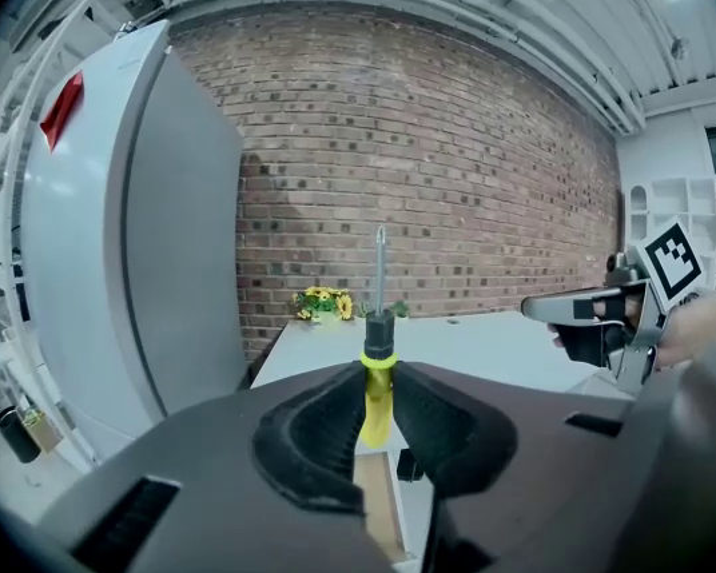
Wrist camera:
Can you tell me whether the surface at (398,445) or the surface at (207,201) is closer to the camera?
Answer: It looks like the surface at (398,445) is nearer.
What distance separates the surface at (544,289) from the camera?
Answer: About 100.1 centimeters from the camera.
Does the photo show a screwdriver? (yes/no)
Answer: yes
